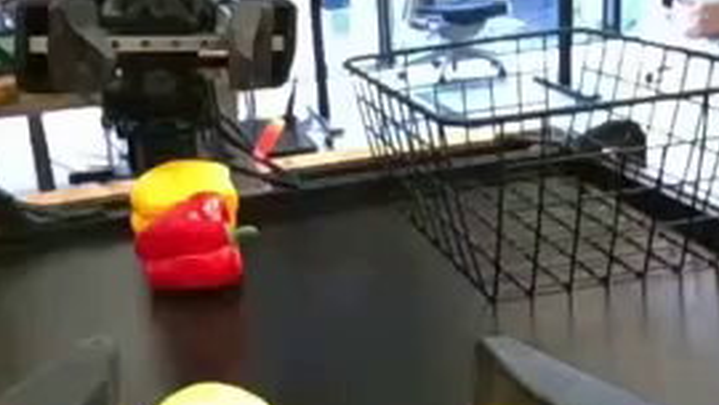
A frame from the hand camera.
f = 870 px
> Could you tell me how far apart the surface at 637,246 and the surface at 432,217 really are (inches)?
That's roughly 6.2 inches.
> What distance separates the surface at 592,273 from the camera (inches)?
Close to 23.1 inches.
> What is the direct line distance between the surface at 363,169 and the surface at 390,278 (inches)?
About 9.2 inches.
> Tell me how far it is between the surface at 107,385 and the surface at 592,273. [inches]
Around 20.7 inches.
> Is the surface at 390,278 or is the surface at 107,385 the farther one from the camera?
The surface at 390,278 lies farther out.
